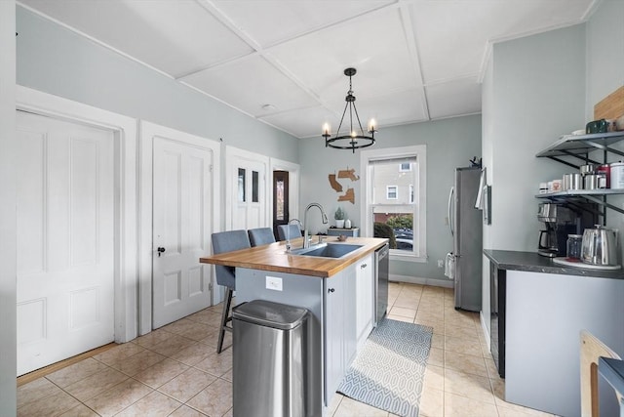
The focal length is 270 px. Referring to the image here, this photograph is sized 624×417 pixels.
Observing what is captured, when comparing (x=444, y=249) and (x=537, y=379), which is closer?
(x=537, y=379)

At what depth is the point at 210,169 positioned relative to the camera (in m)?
3.48

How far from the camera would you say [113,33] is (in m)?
2.22

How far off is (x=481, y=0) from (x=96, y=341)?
4164 millimetres

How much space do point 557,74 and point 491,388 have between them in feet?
8.11

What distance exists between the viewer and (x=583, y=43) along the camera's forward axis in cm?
211

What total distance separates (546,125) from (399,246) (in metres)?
2.98

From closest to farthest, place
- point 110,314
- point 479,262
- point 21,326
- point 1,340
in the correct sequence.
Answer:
1. point 1,340
2. point 21,326
3. point 110,314
4. point 479,262

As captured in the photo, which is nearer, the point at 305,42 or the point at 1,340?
the point at 1,340

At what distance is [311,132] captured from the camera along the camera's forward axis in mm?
5141

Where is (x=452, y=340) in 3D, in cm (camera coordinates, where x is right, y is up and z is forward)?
(137, -128, 261)

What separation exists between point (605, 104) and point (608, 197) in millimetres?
627

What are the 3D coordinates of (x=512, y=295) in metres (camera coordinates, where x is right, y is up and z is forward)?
(1.31, -0.57, 1.76)

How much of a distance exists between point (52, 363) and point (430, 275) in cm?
464

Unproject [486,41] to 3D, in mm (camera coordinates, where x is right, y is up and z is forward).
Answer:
(1516, 1453, 2344)

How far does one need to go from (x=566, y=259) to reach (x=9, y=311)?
317 cm

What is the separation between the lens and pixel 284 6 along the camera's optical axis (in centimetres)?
192

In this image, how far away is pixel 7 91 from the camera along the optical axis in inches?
48.5

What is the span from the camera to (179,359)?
2.29 meters

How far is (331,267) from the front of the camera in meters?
1.66

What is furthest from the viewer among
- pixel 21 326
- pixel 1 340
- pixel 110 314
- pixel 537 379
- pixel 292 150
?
pixel 292 150

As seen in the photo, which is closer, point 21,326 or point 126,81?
point 21,326

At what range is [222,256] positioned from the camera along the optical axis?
2105 millimetres
